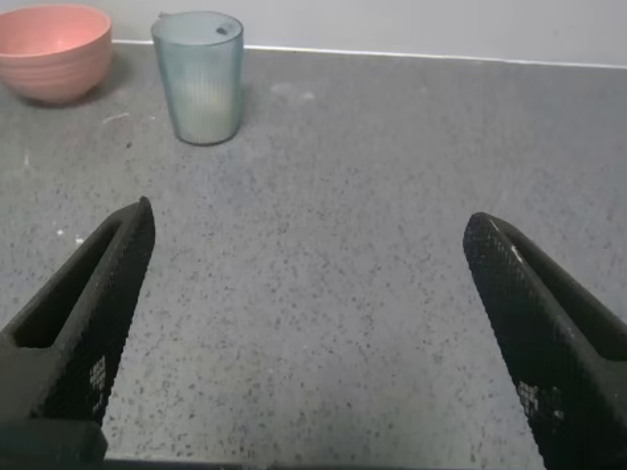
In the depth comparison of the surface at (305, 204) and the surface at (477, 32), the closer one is the surface at (305, 204).
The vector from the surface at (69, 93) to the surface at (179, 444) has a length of 40.3 centimeters.
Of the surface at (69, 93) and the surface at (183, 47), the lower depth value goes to the surface at (183, 47).
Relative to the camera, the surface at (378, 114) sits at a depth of 52.0 centimeters.
